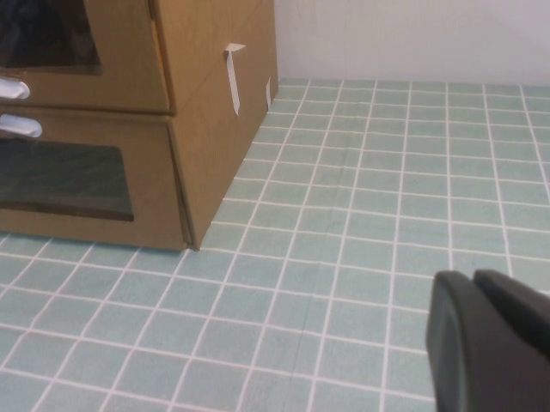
**Question:** How far is the white wall @ (412, 34) from me, looking through this camera? Roughly is fine.
**Answer:** about 74 cm

**Question:** Which is closer to the camera if you compare pixel (320, 90) and pixel (522, 133)?
**Answer:** pixel (522, 133)

**Question:** please estimate depth for pixel (34, 185)
Roughly is fine.
**Answer:** about 49 cm

**Question:** Is pixel (189, 166) less than 90 cm out from the lens? (Y/N)
**Answer:** Y

